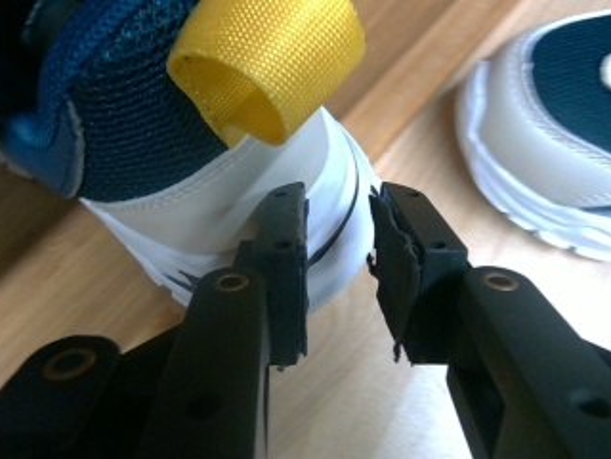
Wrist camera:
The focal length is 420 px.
From the spot at (421,98), how far is the spot at (533,119)?
Options: 0.056m | 0.031m
0.056m
Is the spot at (531,90) at a shallower depth than the spot at (285,318)?
Options: No | Yes
No
Give the depth of the spot at (115,109) relative to the camera.
Options: 0.021m | 0.084m | 0.053m | 0.033m
0.084m
I wonder if the spot at (533,119) is further away from the camera than the spot at (421,98).
Options: No | Yes
No
I need the actual distance from the spot at (285,318) to the spot at (115,109), not the on-screen one.
Options: 0.026m | 0.054m
0.054m
Camera-to-spot at (174,249) range?
Options: 0.028m | 0.122m | 0.058m
0.122m
Let me check the distance from the spot at (554,366) to the spot at (174,249).
Options: 0.057m | 0.099m | 0.172m
0.099m
Estimate the camera's range to the spot at (554,366).
Options: 0.120m | 0.576m | 0.263m | 0.055m
0.055m
